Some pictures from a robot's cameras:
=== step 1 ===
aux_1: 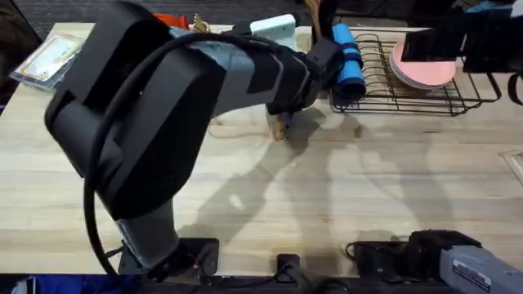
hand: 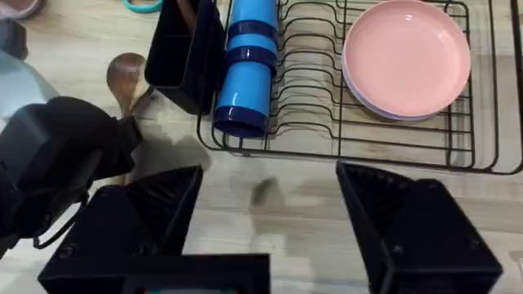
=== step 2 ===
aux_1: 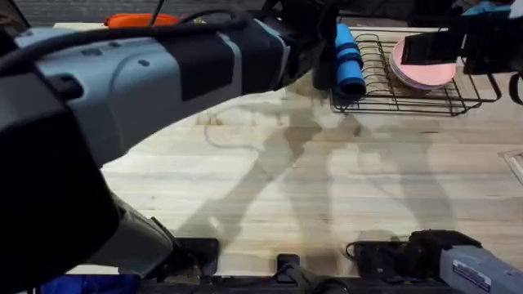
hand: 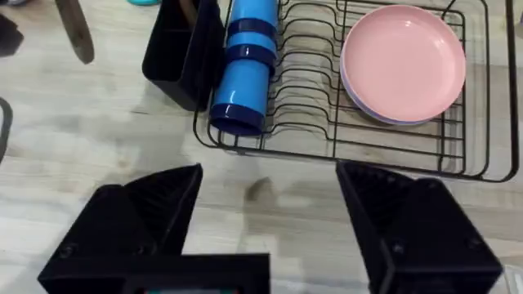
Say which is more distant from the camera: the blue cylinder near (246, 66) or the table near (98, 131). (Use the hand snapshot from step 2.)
the table
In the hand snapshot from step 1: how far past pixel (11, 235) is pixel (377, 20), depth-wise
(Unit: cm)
20.5 centimeters
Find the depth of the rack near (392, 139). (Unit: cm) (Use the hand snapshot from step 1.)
45.9 centimeters
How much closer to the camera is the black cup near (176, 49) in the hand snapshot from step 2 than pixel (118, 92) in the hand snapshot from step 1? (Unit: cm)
6.6 centimeters
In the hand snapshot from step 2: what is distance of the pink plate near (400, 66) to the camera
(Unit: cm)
45.0 centimeters
